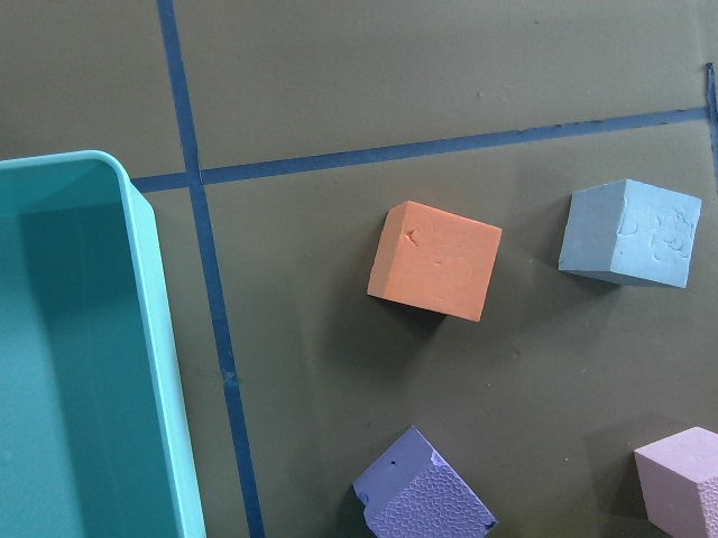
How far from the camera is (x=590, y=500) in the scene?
400 mm

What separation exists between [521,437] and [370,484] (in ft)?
0.399

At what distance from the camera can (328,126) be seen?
357 millimetres

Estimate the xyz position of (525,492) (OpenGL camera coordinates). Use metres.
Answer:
(0.124, -0.165, -0.390)

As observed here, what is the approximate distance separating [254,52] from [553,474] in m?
0.373

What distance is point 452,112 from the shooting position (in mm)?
374

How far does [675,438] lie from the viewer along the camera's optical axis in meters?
0.406

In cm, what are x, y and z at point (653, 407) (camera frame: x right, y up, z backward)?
(23.0, -10.6, -40.8)

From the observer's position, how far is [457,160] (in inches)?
14.76

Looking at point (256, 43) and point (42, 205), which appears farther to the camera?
point (256, 43)

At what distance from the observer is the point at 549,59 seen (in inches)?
15.21

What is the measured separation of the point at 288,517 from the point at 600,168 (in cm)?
34.1

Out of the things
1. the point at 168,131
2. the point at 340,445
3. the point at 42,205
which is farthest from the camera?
the point at 340,445

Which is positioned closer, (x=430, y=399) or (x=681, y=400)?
(x=430, y=399)

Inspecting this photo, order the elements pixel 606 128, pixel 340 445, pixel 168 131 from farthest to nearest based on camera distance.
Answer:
pixel 606 128 > pixel 340 445 > pixel 168 131

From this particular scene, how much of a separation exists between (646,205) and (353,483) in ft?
0.888

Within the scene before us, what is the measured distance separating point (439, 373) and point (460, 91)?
0.204 metres

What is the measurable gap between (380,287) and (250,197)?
0.108 m

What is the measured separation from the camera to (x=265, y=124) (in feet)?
1.147

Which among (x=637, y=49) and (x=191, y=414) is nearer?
(x=191, y=414)

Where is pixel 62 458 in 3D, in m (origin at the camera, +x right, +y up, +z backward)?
(-0.188, -0.119, -0.329)

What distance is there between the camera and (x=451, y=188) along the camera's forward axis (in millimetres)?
375

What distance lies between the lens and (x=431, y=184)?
0.372 metres
